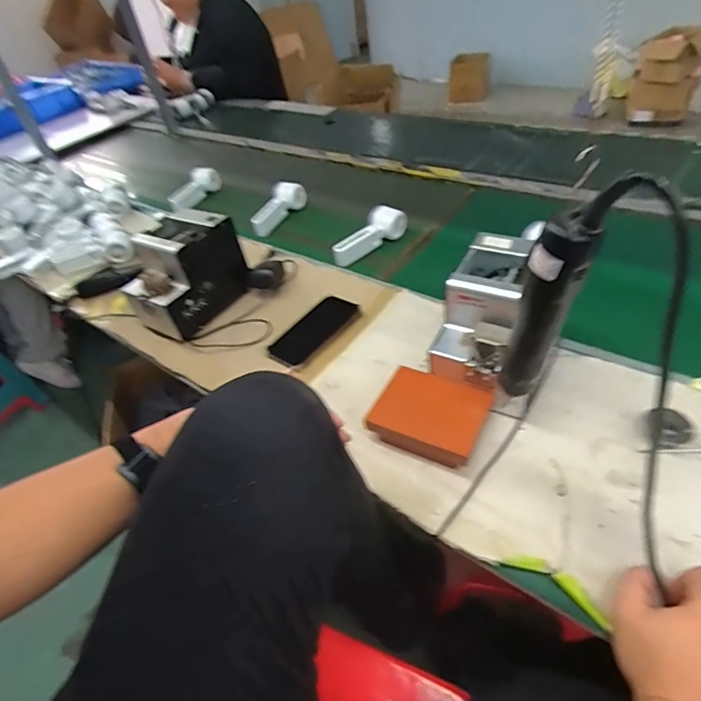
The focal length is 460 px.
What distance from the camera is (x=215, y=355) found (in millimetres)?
779

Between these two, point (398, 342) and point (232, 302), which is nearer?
point (398, 342)

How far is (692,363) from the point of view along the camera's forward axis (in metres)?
0.686

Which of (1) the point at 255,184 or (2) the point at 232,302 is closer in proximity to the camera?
(2) the point at 232,302

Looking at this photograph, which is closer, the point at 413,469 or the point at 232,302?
the point at 413,469

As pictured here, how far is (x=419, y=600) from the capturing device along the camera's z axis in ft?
2.123

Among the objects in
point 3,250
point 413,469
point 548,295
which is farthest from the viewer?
point 3,250

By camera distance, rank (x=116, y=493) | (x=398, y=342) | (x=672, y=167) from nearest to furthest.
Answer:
(x=116, y=493), (x=398, y=342), (x=672, y=167)

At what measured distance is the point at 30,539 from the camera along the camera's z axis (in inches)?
15.63

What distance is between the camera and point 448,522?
0.488m

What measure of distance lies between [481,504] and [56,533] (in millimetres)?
411

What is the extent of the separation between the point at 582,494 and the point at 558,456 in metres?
0.048

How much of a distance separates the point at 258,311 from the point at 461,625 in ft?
2.499

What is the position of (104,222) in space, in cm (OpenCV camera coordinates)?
(-62.4, -32.5, 117.4)

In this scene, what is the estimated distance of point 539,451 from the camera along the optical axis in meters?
0.534

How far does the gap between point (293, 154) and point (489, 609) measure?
1.342 m

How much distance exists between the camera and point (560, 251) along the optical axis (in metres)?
0.293

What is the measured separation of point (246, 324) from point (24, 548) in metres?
0.496

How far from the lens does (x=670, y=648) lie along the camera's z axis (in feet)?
1.171

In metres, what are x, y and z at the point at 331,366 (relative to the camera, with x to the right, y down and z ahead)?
(-0.029, 0.024, 0.700)

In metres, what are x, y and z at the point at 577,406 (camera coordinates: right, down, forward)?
(0.287, 0.071, 0.586)

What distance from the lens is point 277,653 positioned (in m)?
0.373

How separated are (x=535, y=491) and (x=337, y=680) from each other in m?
0.345
